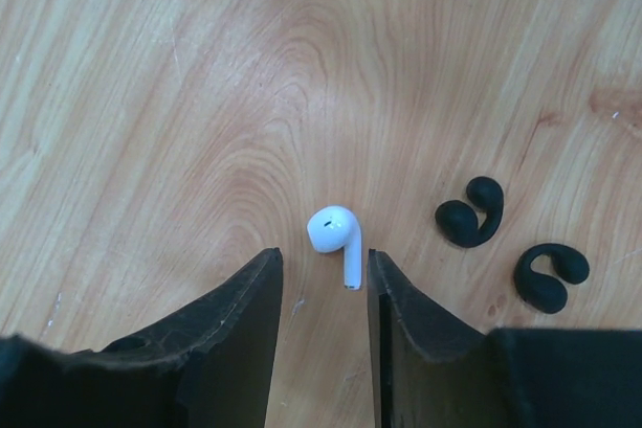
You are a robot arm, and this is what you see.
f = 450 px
Lining my fingers up with the earbud at pixel x=334, y=228 takes a sideways move of 5 mm to the right.
The approach-axis offset between the TCP and the earbud at pixel x=334, y=228 is 14 mm.
